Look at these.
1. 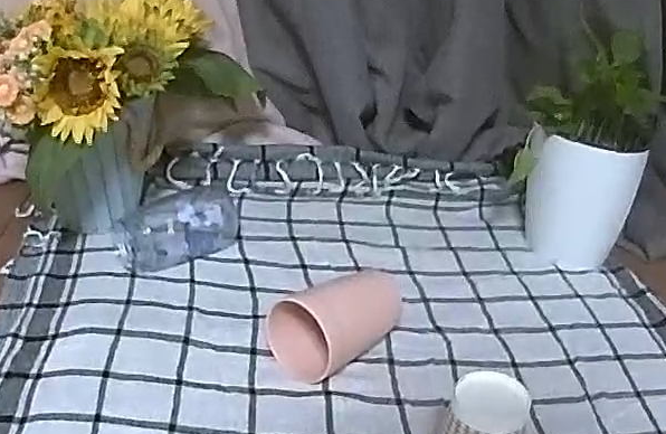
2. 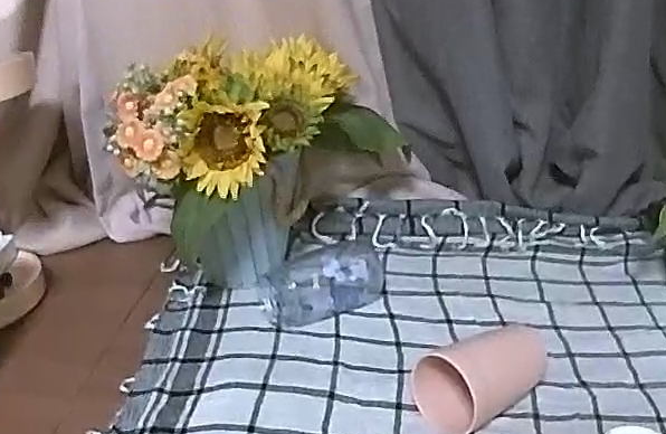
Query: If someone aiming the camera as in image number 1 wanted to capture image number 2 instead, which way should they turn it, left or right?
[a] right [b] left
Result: b
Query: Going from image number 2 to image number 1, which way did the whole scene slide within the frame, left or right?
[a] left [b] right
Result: a
